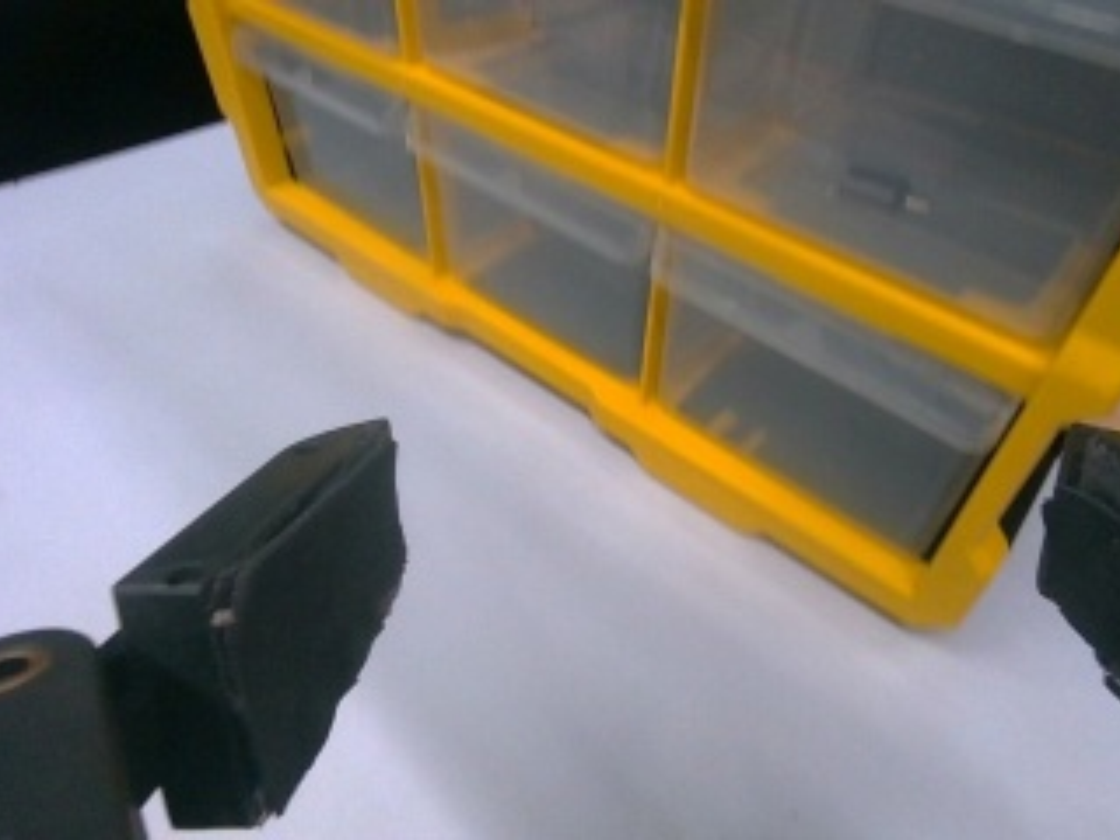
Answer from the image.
The length of the bottom drawer at 859,418 is what in centimetres?

around 11.0 centimetres

how far away is the bottom drawer at 859,418 from the camera in this shot
Use centimetres.

around 23.4 centimetres

